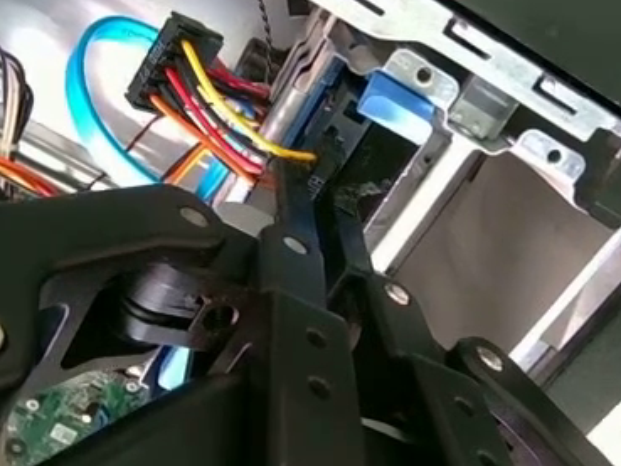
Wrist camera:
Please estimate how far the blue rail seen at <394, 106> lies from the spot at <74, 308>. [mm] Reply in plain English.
~85 millimetres
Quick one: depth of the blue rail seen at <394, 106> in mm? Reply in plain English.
Roughly 149 millimetres.
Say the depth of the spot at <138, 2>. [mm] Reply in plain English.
Around 293 millimetres.
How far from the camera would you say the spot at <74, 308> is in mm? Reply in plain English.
It's 93 millimetres away.
